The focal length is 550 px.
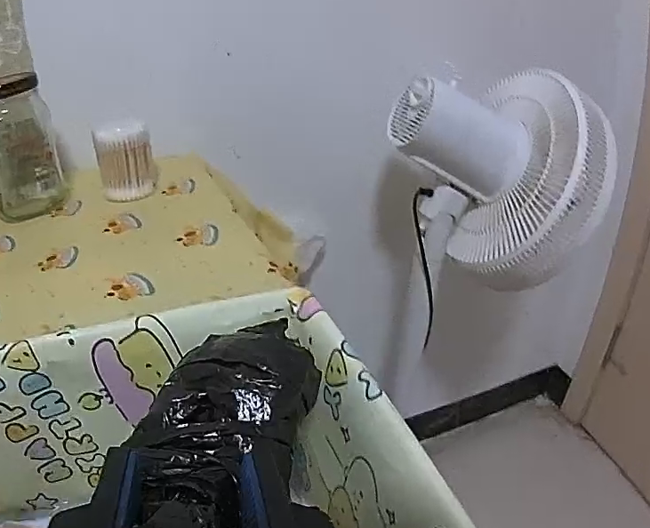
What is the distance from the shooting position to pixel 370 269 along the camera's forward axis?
0.885 m

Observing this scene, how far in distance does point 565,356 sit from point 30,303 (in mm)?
1251

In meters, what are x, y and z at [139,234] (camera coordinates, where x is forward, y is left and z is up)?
(0.459, 0.161, 0.028)

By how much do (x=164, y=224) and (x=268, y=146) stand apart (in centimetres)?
27.5

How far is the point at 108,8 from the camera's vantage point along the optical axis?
21.48 inches

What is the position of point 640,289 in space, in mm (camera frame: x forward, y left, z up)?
(1052, -696, -31)

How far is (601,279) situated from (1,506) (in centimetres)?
126.4

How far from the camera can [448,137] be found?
603 mm

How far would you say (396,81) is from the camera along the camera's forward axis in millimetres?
750

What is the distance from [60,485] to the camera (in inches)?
7.26

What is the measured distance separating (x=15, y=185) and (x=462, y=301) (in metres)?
0.808

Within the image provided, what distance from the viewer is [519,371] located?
1.250 metres

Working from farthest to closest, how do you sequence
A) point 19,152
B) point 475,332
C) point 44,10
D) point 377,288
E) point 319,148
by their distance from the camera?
point 475,332 > point 377,288 > point 319,148 > point 44,10 > point 19,152

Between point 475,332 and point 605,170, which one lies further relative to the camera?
point 475,332

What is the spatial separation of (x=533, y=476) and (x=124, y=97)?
1136 mm

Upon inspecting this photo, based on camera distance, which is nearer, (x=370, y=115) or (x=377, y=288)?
(x=370, y=115)

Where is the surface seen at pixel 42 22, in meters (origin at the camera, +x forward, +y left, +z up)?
(0.518, 0.298, 0.285)

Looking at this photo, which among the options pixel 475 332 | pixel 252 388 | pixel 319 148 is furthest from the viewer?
pixel 475 332

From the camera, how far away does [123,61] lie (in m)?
0.581

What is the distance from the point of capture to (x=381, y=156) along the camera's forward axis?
797 mm

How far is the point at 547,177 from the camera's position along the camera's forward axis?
0.595 metres

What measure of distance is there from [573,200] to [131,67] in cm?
52.0

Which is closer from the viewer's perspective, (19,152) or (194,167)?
(19,152)
